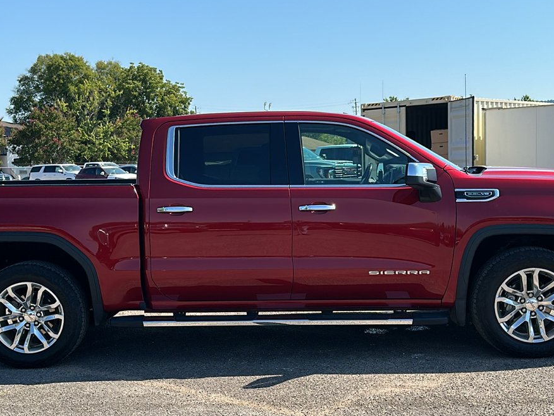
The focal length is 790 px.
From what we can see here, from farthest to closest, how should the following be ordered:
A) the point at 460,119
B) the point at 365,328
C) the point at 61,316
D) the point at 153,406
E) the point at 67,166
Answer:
the point at 67,166
the point at 460,119
the point at 365,328
the point at 61,316
the point at 153,406

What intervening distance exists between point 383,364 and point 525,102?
1723cm

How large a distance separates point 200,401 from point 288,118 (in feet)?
7.41

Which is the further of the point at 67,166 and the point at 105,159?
the point at 105,159

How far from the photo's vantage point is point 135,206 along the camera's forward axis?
582 cm

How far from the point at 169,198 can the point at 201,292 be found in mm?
750

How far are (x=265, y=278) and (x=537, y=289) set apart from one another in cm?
203

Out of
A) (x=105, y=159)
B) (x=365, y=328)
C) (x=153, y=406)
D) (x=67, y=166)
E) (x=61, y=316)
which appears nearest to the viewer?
(x=153, y=406)

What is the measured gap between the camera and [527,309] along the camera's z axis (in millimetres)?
5961

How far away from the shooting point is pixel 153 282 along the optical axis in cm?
590

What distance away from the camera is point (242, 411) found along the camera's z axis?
4.88 meters

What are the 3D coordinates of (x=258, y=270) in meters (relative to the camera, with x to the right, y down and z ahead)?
(-0.14, 0.46, 5.85)

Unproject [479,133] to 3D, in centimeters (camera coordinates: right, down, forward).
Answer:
(498, -182, 1986)

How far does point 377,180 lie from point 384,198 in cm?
19

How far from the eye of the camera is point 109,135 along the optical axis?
65.5 metres

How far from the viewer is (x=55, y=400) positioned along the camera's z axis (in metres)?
5.15

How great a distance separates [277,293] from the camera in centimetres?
594

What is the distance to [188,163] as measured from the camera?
5991mm

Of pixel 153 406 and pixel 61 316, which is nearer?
pixel 153 406

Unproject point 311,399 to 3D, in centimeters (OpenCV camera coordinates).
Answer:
(22, 124, 510)

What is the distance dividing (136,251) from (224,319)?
2.74 feet

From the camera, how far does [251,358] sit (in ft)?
20.4

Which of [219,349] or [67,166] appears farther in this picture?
[67,166]
